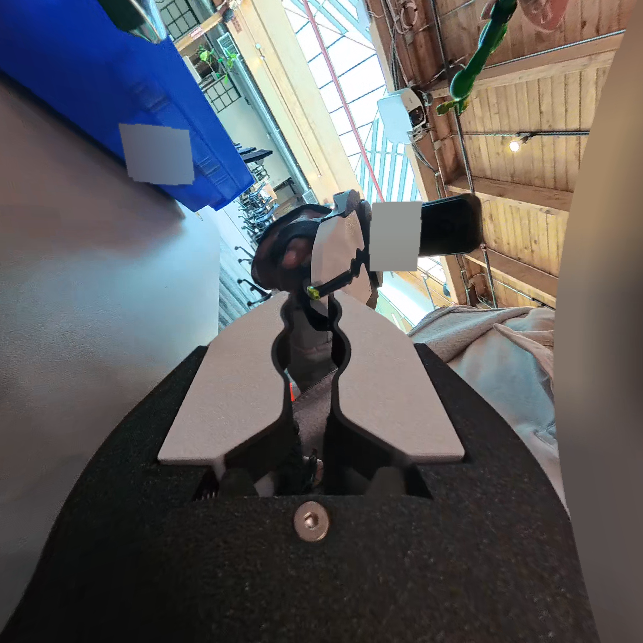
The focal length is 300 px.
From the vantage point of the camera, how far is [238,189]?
1.344ft

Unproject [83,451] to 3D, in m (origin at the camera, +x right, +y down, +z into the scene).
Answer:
(-0.085, 0.046, 0.104)

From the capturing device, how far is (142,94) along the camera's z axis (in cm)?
23.1

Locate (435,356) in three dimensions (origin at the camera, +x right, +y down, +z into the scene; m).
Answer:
(0.034, 0.011, 0.091)

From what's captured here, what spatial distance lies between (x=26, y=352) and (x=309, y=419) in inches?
10.23

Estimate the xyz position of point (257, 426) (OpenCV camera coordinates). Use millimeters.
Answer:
(-15, 24, 69)

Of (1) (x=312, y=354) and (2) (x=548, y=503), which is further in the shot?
(1) (x=312, y=354)

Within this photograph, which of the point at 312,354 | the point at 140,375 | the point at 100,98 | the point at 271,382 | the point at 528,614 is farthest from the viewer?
the point at 312,354

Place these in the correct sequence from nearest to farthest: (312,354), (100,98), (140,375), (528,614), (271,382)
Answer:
1. (528,614)
2. (271,382)
3. (140,375)
4. (100,98)
5. (312,354)

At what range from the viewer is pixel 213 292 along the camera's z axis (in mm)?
331

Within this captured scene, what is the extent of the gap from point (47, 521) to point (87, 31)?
26.4cm

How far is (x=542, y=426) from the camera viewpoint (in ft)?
0.860

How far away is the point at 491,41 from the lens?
4.86 inches

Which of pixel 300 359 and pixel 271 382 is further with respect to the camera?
pixel 300 359

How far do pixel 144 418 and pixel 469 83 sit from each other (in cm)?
18.4

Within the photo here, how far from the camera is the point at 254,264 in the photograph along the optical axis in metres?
0.256

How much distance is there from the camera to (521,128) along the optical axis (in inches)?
124.35

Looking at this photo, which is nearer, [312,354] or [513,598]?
[513,598]

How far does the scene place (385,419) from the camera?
7.2 centimetres

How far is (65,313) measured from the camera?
0.130 m

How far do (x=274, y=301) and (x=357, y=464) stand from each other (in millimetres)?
66

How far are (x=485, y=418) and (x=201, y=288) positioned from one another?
0.290 metres

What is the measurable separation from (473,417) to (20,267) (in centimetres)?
17.8
